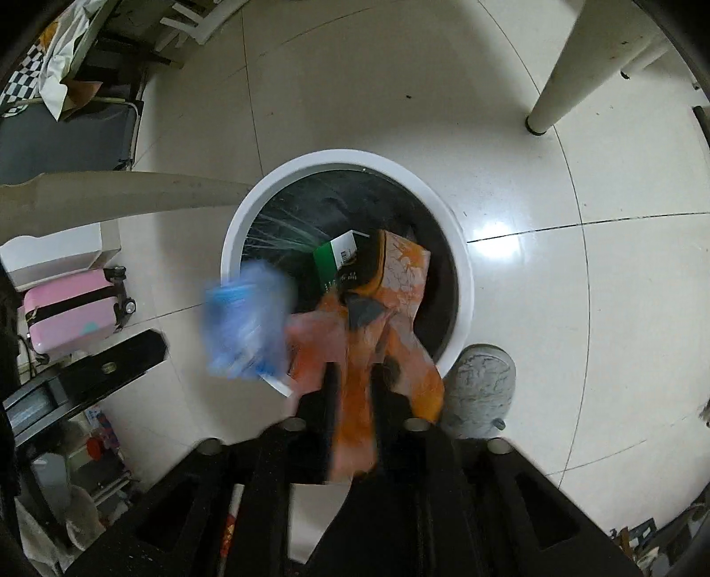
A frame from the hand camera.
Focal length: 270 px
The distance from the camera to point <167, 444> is 101.8 cm.
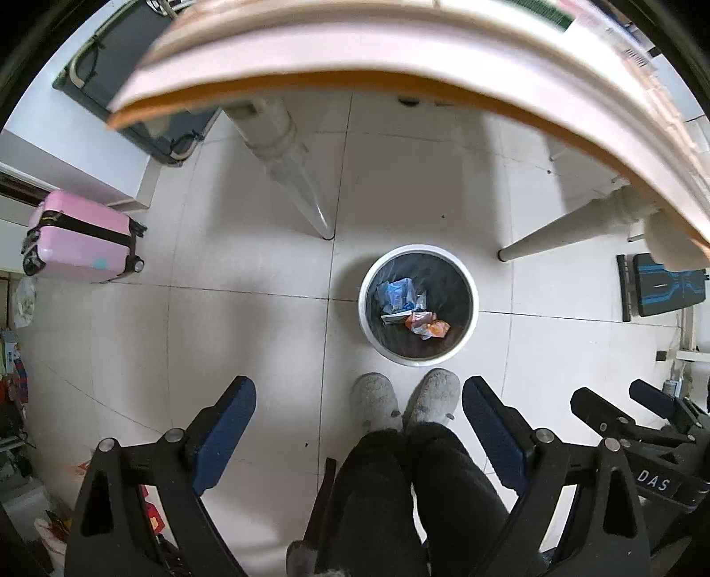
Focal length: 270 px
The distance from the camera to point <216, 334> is 78.6 cm.
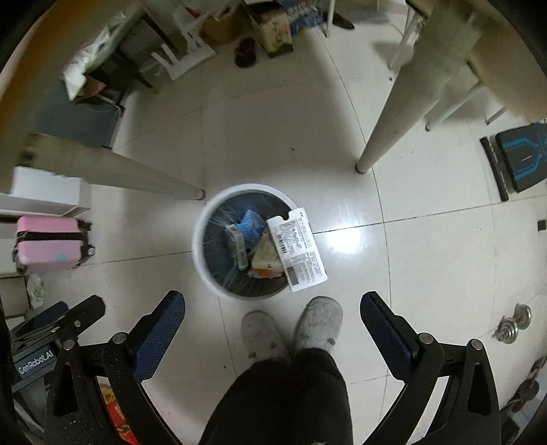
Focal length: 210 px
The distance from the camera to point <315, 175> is 64.4 cm.
